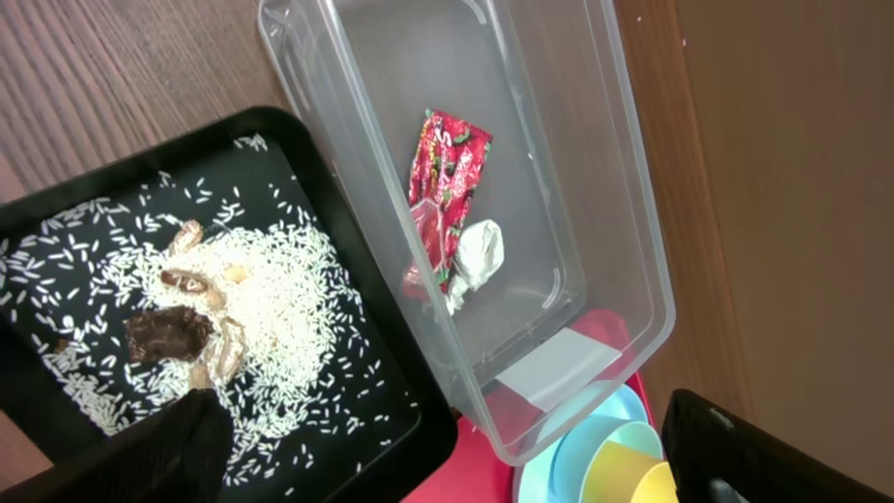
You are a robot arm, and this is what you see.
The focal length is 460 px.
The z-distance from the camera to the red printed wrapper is 34.1 centimetres.
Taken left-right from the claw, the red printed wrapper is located 0.5 centimetres to the right.
